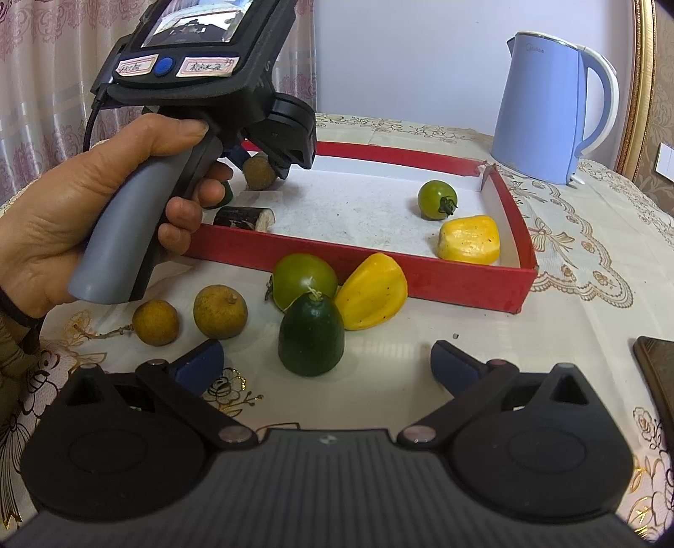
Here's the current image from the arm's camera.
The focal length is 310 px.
From the dark green fruit at (312, 339), how far is the larger green tomato at (304, 280)? No need to be exact.

38 mm

Give the depth of the blue kettle at (548, 110) relative to the camera. No need to be exact.

326 mm

When you look at this picture and think about how far things are from the camera, which would you say is nearer, pixel (472, 133) or the larger green tomato at (304, 280)?

The larger green tomato at (304, 280)

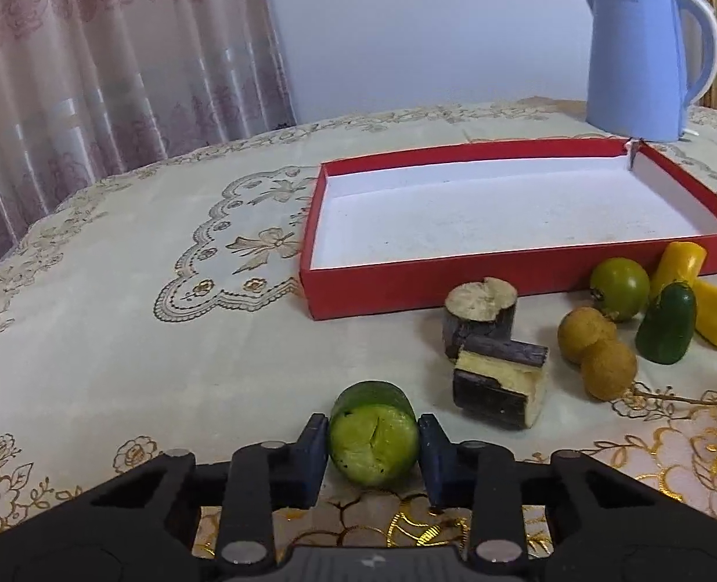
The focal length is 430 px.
From the embroidered floral tablecloth at (86, 295), how far is pixel (591, 183)? No need to be exact.

467 mm

Give the depth of pixel (544, 154) relative to the camera. No need to be exact.

368 mm

When you look at this picture and think about how far things are from the camera, which would you say is nearer, pixel (215, 98) or pixel (591, 183)?

Pixel (591, 183)

